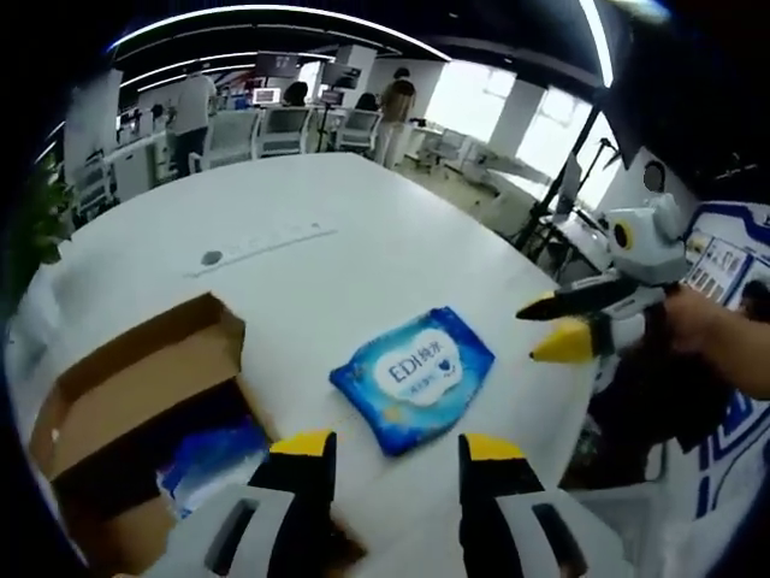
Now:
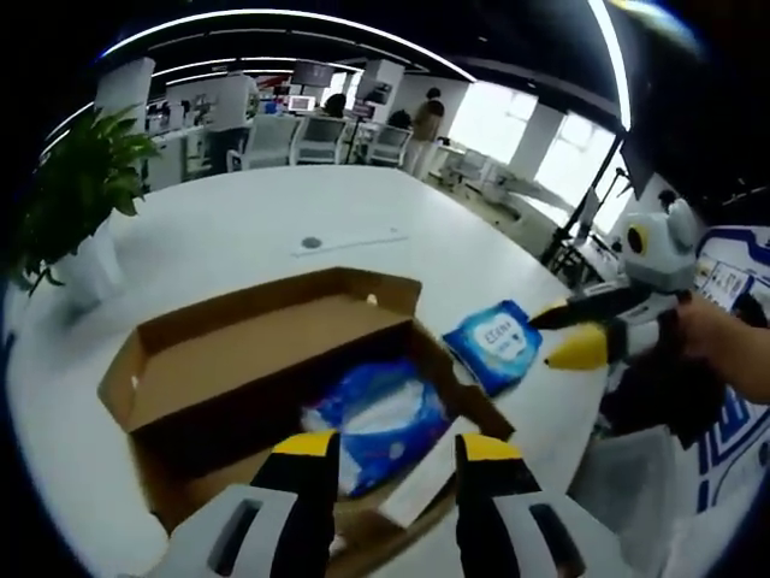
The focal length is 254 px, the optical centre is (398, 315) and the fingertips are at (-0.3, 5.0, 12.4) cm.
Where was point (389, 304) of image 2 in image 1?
[232, 347]
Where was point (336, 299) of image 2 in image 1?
[202, 335]
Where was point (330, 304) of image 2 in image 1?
[195, 342]
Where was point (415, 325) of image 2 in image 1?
[241, 383]
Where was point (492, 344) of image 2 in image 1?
[401, 384]
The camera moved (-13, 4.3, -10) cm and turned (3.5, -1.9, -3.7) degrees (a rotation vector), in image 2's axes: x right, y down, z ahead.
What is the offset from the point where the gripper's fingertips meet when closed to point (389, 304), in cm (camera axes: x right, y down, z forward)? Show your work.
Match in image 1: (232, 347)
Lens distortion: too large to triangulate
Depth by eye: about 29.3 cm
Right of the camera = (x - centre x) * depth / focal length = (389 - 398) * 29.3 / 254 = -1.0 cm
Down from the camera = (y - centre y) * depth / focal length = (304 - 315) * 29.3 / 254 = -1.3 cm
Offset = (right, down, depth) - fingertips = (-1.0, -1.3, 29.3) - (-0.3, 5.0, 12.4) = (-0.7, -6.3, 16.9) cm
Between the fingers? no
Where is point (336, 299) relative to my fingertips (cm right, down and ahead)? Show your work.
Match in image 1: (202, 335)
Lens distortion: too large to triangulate
Depth by eye: about 34.2 cm
Right of the camera: about -8.5 cm
Down from the camera: about -2.2 cm
Offset = (right, down, depth) - fingertips = (-8.5, -2.2, 34.2) - (-0.3, 5.0, 12.4) = (-8.2, -7.2, 21.8) cm
Between the fingers? no
